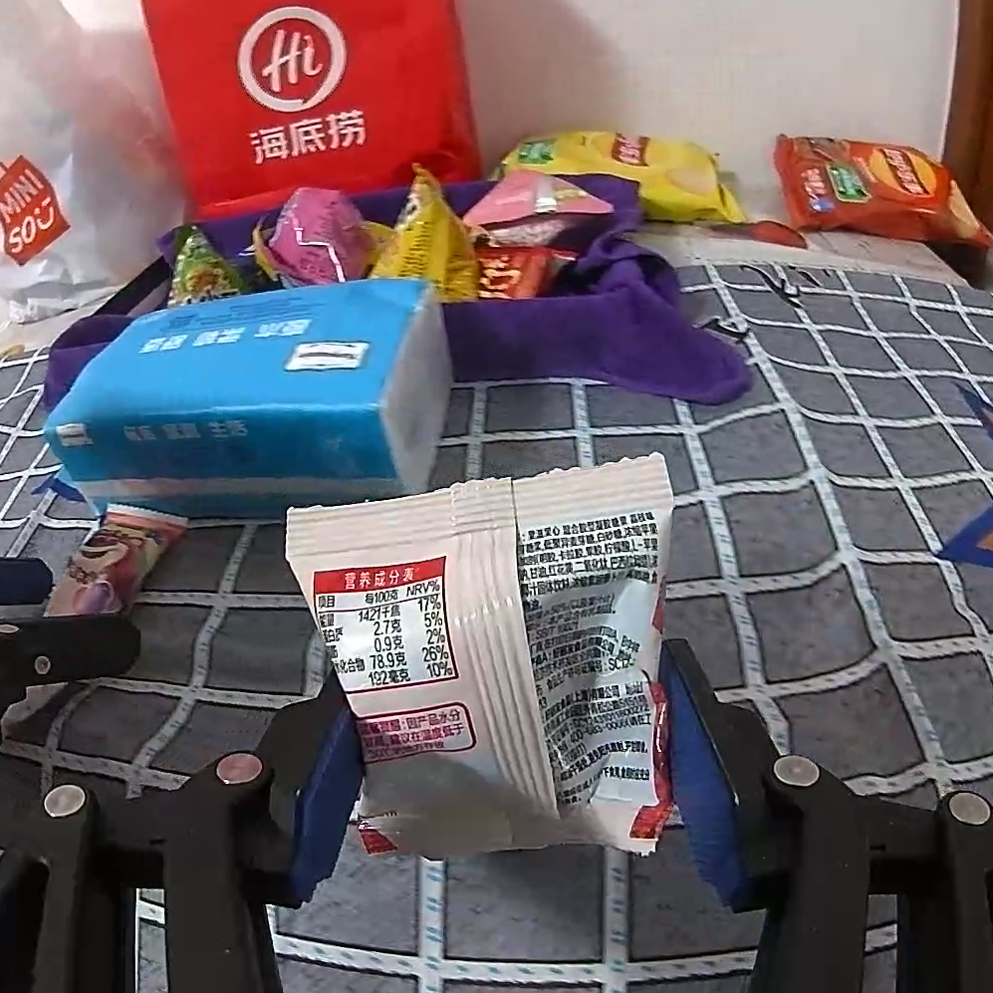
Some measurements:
Which appears later when sweeping across the photo from left to right, the tissue pack or the pink packet located at (x=119, y=565)?
Answer:
the tissue pack
Leave the leftmost of the two items and take the other. Which one gets taken, the pink packet located at (x=119, y=565) or the white snack packet located at (x=497, y=615)?
Answer:
the white snack packet
From which side should air be blown at the tissue pack to move it away from the photo's middle, right or left?
Answer:
right
